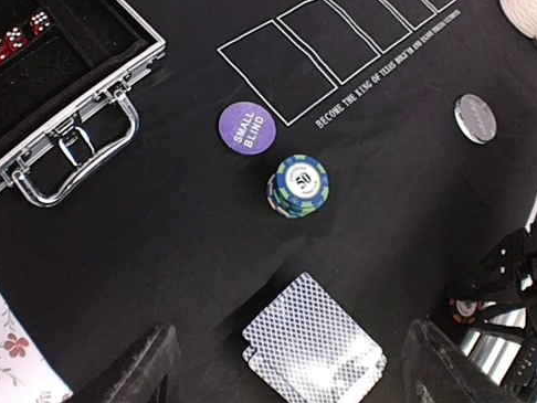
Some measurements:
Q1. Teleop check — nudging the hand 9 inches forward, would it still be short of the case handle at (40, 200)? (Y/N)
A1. N

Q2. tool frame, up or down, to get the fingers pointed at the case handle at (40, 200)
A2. Shift down.

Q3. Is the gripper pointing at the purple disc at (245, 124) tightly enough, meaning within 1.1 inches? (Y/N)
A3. N

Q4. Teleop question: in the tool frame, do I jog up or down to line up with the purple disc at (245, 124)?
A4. Move the gripper down.

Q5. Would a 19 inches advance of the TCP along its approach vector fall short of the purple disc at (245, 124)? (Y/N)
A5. N

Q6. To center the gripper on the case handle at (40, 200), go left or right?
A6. Left, that's it.

